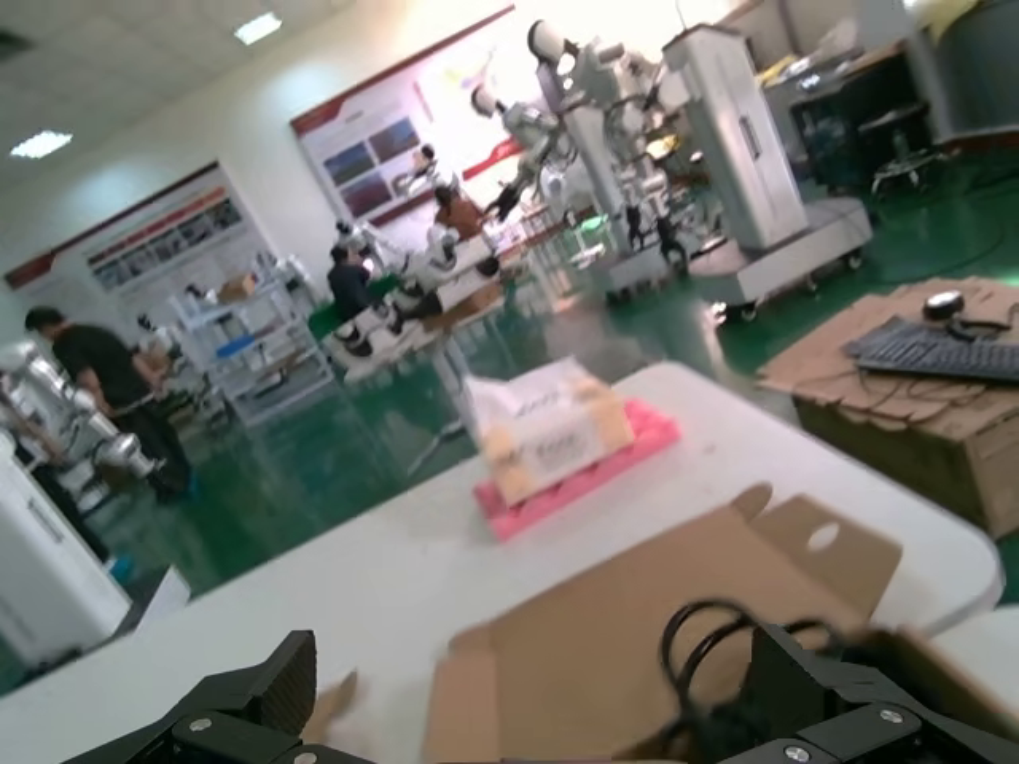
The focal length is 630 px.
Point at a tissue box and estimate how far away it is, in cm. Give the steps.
Pixel: (543, 425)
Edge pixels: (478, 447), (609, 387)
Size in pixels = √((609 - 478)² + (447 - 387)²) = 144 px
Actual size ≈ 15.4 cm
Depth = focal length × actual size / size in pixels = 630 × 15.4 / 144 = 67.4 cm
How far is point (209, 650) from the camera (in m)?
0.778
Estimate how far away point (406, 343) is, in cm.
214.5
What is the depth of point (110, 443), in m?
2.798
